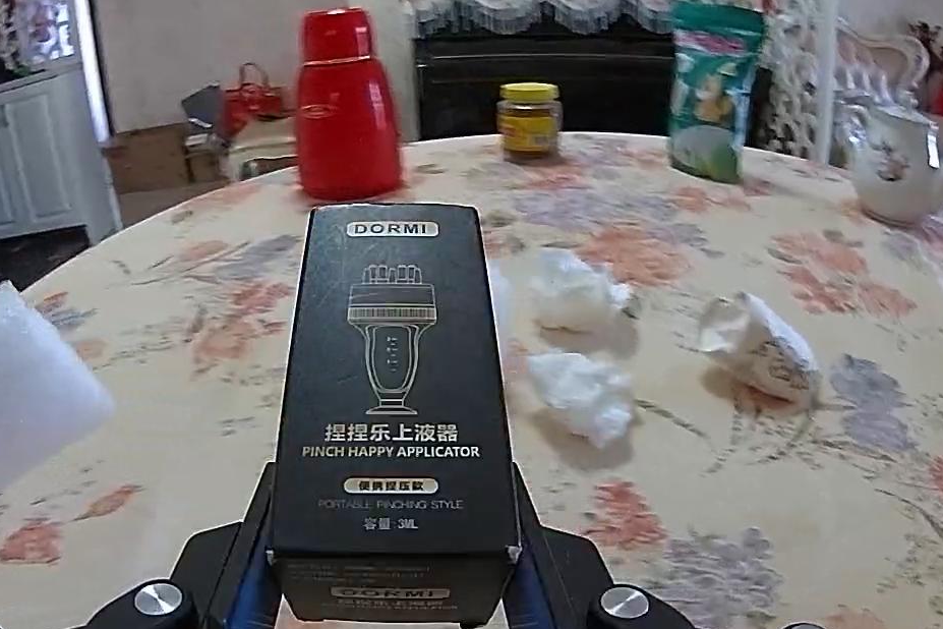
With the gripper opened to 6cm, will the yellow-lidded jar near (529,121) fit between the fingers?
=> Nope.
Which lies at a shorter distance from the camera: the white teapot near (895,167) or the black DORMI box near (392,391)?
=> black DORMI box
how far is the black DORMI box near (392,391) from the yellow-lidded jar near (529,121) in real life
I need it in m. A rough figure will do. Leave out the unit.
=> 0.79
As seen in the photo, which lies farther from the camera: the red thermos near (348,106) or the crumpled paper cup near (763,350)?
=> red thermos
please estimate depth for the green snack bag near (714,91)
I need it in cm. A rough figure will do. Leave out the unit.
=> 69
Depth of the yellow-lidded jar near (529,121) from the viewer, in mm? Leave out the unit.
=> 812
